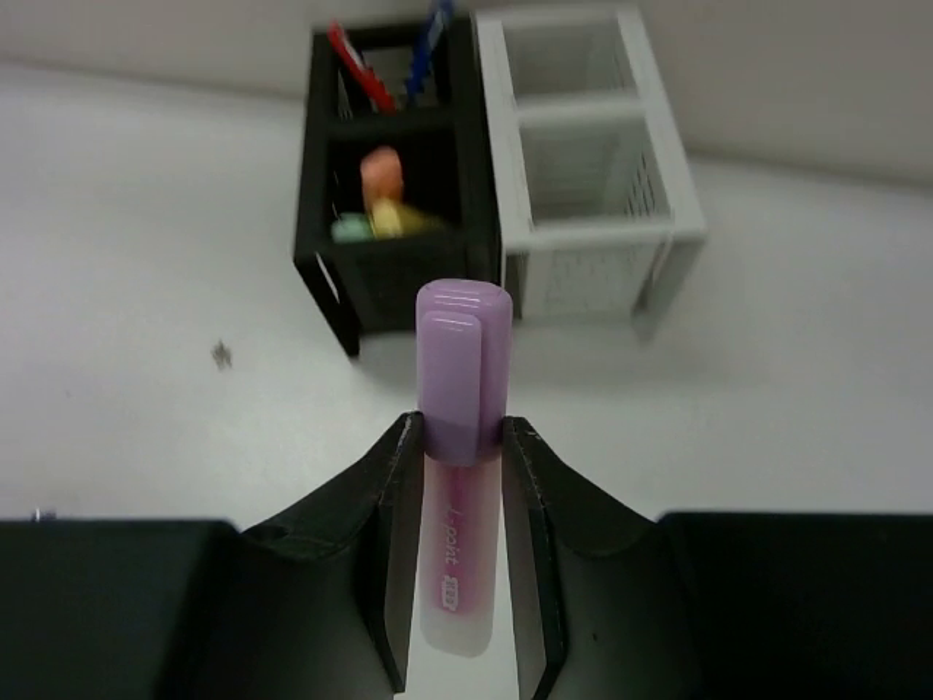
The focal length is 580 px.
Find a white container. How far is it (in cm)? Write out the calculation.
Position in the image: (604, 226)
Opposite edges: (496, 181), (686, 161)
Span in pixels = √((686 − 496)² + (181 − 161)²) = 191 px
Real span ≈ 10.6 cm
Distance = focal length × real span / span in pixels = 580 × 10.6 / 191 = 32.2 cm
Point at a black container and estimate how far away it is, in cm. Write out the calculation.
Position in the image: (365, 285)
Opposite edges: (300, 197), (491, 177)
Span in pixels = √((491 − 300)² + (197 − 177)²) = 192 px
Real span ≈ 10.7 cm
Distance = focal length × real span / span in pixels = 580 × 10.7 / 192 = 32.3 cm
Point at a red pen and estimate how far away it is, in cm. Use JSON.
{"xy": [360, 72], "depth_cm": 37.9}
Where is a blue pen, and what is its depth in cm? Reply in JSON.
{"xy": [429, 43], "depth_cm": 37.7}
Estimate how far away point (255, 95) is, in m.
0.54
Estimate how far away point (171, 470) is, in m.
0.39
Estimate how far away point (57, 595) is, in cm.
3.2
